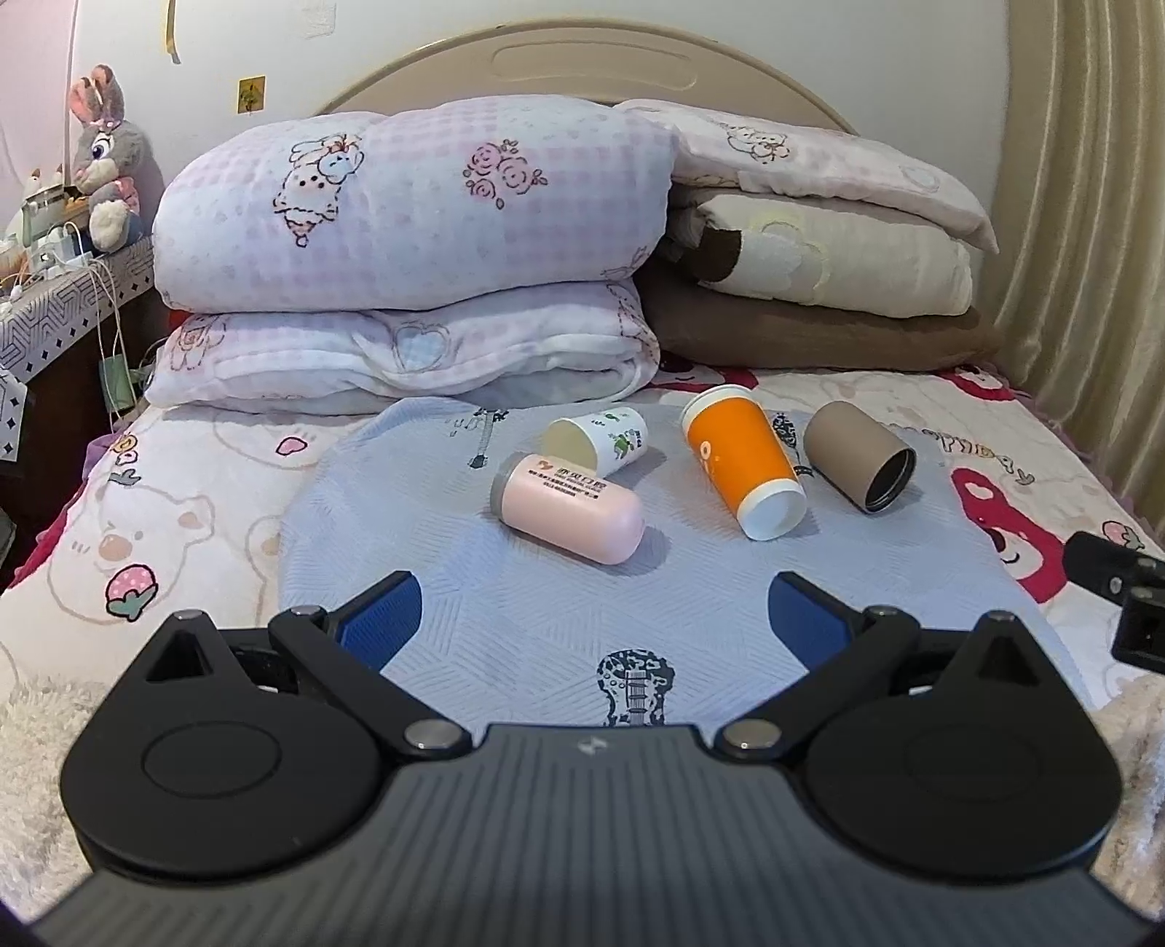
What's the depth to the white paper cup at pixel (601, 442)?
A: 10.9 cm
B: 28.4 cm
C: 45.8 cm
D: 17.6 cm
C
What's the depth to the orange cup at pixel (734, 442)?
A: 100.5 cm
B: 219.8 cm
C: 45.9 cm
C
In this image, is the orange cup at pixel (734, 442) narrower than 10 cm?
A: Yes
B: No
A
